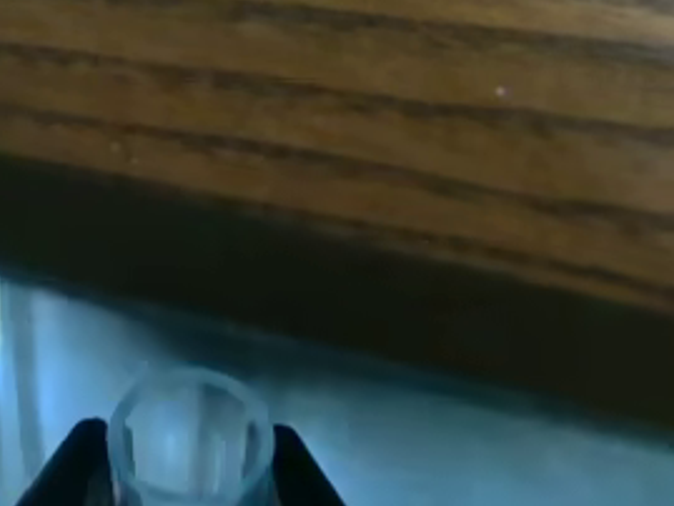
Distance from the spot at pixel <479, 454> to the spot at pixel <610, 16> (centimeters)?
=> Roughly 6.2cm in a straight line.
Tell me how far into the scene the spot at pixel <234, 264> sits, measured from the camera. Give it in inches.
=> Close to 3.9in.
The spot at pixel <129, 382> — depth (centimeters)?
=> Depth: 12.1cm.
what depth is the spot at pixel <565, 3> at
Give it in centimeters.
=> Its depth is about 10.2cm.
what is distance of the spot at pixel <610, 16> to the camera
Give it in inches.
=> The depth is 4.0in.
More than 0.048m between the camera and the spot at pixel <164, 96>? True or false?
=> true
